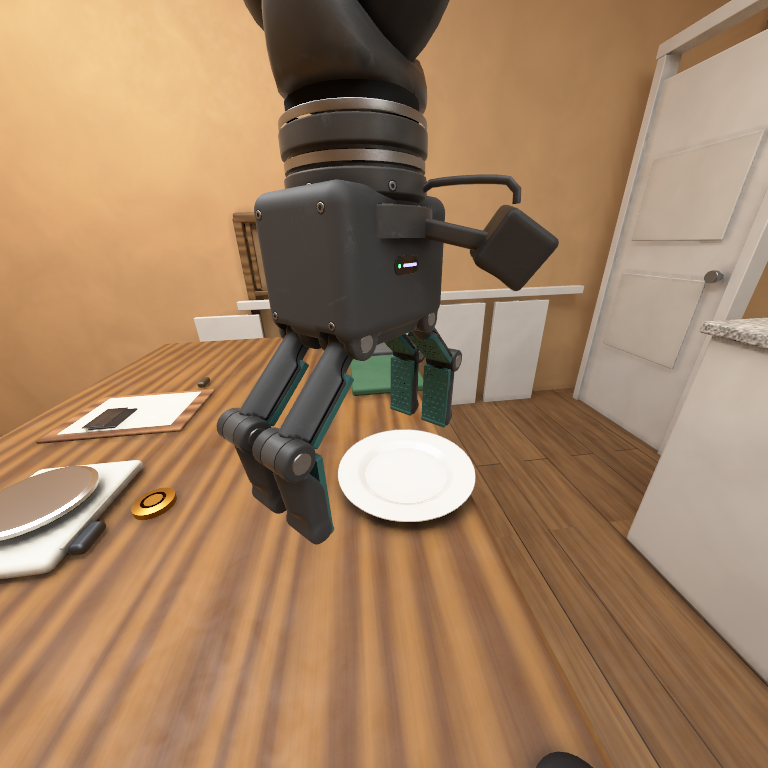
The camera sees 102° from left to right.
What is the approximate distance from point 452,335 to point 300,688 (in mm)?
1995

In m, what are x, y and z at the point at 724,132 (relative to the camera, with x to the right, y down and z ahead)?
(1.495, -1.104, 1.362)

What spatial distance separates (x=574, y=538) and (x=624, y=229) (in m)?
1.807

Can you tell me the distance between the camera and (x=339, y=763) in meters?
0.251

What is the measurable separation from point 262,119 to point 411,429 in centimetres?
186.8

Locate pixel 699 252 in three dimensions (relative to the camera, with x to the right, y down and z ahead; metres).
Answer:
(1.518, -0.633, 1.493)

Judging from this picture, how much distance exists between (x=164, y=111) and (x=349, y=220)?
7.296 feet

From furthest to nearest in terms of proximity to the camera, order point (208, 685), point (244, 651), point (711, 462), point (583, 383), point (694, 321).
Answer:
point (583, 383)
point (694, 321)
point (711, 462)
point (244, 651)
point (208, 685)

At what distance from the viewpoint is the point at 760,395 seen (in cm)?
81.7

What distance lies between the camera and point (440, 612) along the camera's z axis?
0.351m

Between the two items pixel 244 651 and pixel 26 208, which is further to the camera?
pixel 26 208

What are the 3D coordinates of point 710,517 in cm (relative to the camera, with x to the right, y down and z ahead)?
(100.6, 41.1, 95.6)

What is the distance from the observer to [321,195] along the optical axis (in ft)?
0.350

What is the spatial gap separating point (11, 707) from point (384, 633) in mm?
350

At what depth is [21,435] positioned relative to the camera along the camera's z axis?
28.13 inches

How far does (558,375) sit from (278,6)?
9.159 ft

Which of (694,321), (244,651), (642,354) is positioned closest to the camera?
(244,651)

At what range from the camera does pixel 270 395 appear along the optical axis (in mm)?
143

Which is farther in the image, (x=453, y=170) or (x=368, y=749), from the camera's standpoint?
(x=453, y=170)

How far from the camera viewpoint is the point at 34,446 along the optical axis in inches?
26.48

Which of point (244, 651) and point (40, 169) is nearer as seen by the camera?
point (244, 651)

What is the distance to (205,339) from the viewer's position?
1912 mm

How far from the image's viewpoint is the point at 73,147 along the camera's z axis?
1.560 m
